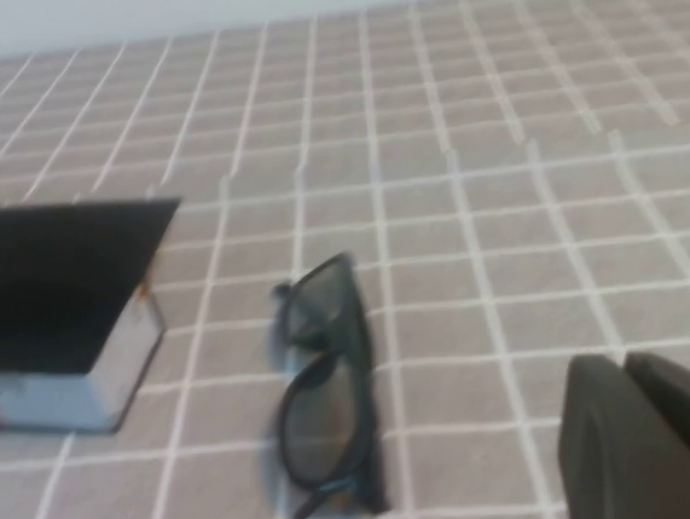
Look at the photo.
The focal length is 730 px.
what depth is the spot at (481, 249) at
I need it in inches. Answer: 15.6 inches
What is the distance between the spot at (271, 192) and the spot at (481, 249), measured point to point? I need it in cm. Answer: 15.1 centimetres
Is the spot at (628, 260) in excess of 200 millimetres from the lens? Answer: Yes
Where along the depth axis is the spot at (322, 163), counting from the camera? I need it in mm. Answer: 502 millimetres
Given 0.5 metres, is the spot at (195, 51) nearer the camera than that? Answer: No
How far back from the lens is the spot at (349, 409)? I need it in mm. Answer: 315 millimetres
